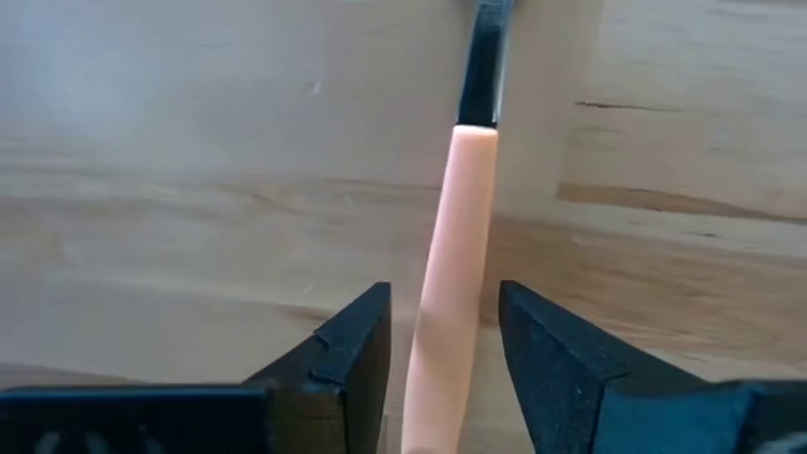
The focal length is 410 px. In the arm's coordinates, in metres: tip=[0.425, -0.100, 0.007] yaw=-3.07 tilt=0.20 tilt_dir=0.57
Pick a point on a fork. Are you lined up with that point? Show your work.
Fork: pixel (457, 227)
Going straight down, the gripper lands at: (451, 288)
Error right in the image ≈ 0.000 m
Error up in the image ≈ 0.017 m
Image right, in the arm's axes = (cos(yaw), sin(yaw)) = (cos(-3.07), sin(-3.07)) = (-0.997, -0.072)
Image up, in the arm's axes = (-sin(yaw), cos(yaw)) = (0.072, -0.997)
Move = error right * image right + error up * image up = 0.000 * (-0.997, -0.072) + 0.017 * (0.072, -0.997) = (0.001, -0.017) m
New position = tip + move = (0.425, -0.100) + (0.001, -0.017) = (0.426, -0.117) m
Distance to move = sqrt(0.001^2 + (-0.017)^2) = 0.017 m
Lined up (within 0.02 m)? 0.017 < 0.02, so yes
